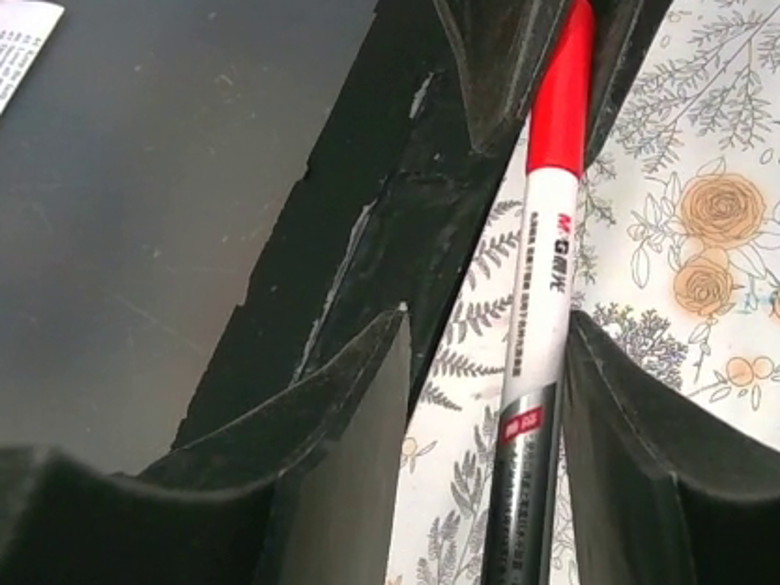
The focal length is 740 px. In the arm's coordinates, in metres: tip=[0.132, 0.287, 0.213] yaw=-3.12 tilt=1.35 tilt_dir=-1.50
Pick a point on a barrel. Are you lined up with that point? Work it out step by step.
Barrel: pixel (519, 428)
Going straight down, the gripper lands at: (600, 476)
Gap right in the image ~ 0.011 m, after correcting for the viewing angle (in raw pixels, the point is left of the landing spot)
Gap up in the image ~ -0.025 m, after correcting for the viewing angle (in raw pixels, the point is above the landing spot)
Image right, in the arm's axes = (cos(yaw), sin(yaw)) = (cos(-3.12), sin(-3.12)) = (-1.000, -0.022)
Image up, in the arm's axes = (-sin(yaw), cos(yaw)) = (0.022, -1.000)
Move = gap right * image right + gap up * image up = 0.011 * (-1.000, -0.022) + (-0.025) * (0.022, -1.000) = (-0.012, 0.025) m
Target = tip + move = (0.132, 0.287) + (-0.012, 0.025) = (0.120, 0.312) m
Length of the move = sqrt((-0.012)**2 + 0.025**2) = 0.028 m
Lined up (within 0.02 m)? 0.028 >= 0.02, so no
